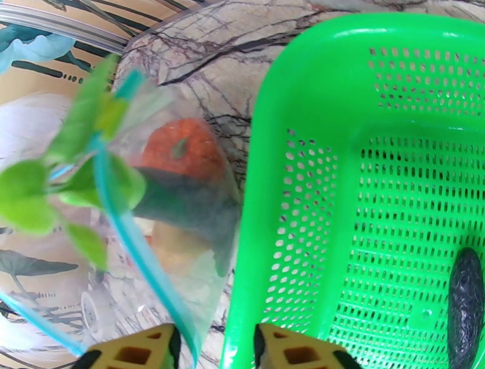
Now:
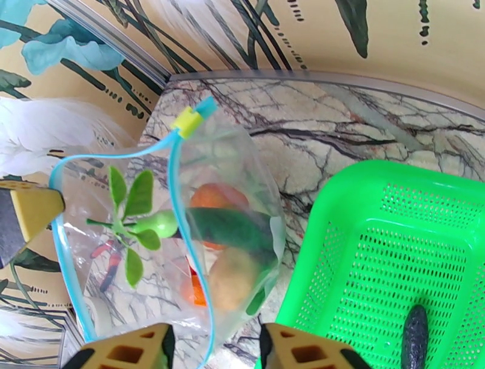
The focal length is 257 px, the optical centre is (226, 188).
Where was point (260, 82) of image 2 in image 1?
[205, 10]
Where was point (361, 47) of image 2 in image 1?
out of view
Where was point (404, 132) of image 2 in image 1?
[385, 7]
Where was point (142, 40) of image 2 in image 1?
[86, 17]
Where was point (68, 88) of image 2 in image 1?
[25, 86]
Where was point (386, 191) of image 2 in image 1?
[375, 66]
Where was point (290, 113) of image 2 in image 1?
[240, 28]
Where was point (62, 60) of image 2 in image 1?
[13, 63]
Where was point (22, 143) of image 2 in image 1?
out of view
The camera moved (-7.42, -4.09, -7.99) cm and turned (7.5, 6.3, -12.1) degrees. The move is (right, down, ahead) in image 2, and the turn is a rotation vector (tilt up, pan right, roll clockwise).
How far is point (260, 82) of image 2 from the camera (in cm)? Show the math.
Match in image 1: (205, 10)
Lens distortion: too large to triangulate
Estimated depth: about 41.8 cm
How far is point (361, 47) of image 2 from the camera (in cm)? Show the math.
Match in image 1: out of view, so can't triangulate
Estimated depth: about 28.4 cm
